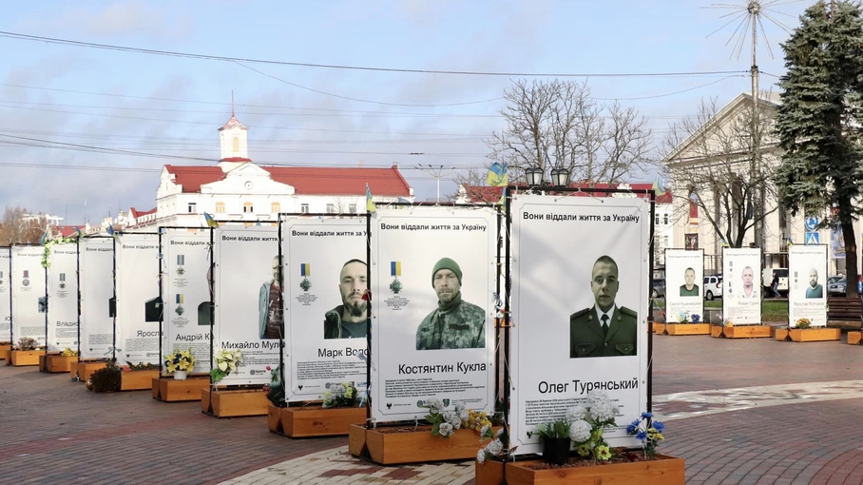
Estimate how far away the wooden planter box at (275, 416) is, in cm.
1180.5
